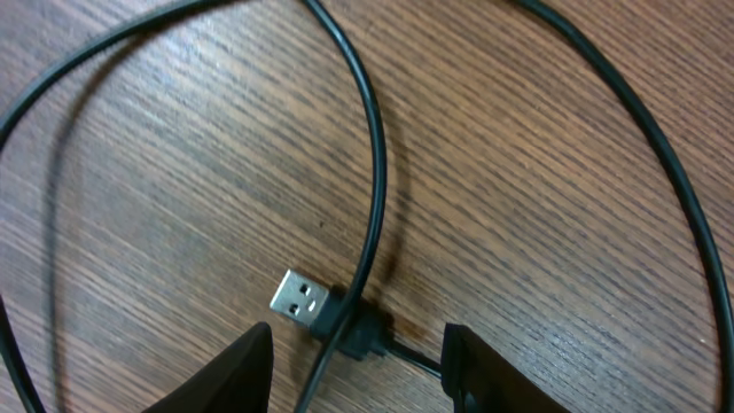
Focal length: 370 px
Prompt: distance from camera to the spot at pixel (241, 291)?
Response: roughly 107 mm

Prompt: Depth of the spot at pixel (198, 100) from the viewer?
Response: roughly 103 mm

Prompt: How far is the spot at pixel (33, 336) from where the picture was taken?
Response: roughly 109 mm

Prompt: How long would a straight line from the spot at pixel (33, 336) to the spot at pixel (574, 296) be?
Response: roughly 159 mm

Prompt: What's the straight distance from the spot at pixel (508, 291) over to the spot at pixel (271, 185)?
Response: roughly 74 mm

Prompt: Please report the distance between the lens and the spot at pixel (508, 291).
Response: roughly 107 mm

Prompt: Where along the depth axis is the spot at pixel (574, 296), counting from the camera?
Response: roughly 107 mm

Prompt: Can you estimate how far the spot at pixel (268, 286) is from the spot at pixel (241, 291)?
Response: roughly 8 mm

